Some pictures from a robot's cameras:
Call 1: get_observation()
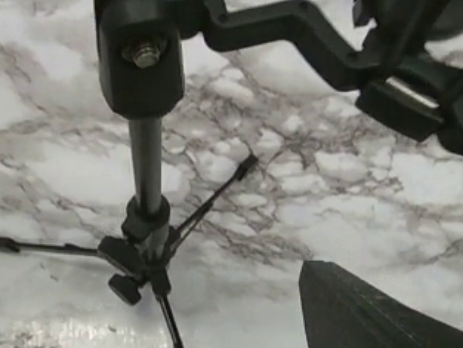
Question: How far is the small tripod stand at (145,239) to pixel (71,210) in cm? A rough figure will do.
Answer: 17 centimeters.

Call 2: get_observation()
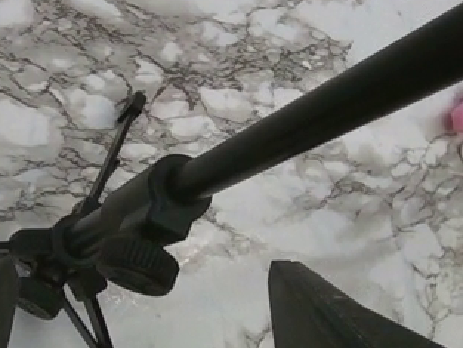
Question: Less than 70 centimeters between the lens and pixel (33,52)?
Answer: Yes.

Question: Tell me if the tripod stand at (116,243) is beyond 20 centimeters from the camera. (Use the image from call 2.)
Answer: No.

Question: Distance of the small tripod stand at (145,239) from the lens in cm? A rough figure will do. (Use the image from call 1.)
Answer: 25 centimeters.

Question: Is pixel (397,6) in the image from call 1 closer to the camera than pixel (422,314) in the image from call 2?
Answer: Yes.

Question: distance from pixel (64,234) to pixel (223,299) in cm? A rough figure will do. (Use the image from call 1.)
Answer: 12 centimeters.

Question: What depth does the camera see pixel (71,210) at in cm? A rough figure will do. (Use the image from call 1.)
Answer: 41 centimeters.

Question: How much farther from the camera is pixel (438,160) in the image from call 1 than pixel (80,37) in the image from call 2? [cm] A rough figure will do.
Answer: 13 centimeters.

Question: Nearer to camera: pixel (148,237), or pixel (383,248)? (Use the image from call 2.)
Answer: Pixel (148,237).

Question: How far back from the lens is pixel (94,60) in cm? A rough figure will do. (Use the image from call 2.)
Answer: 33 centimeters.

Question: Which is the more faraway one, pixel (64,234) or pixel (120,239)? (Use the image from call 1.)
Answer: Pixel (64,234).

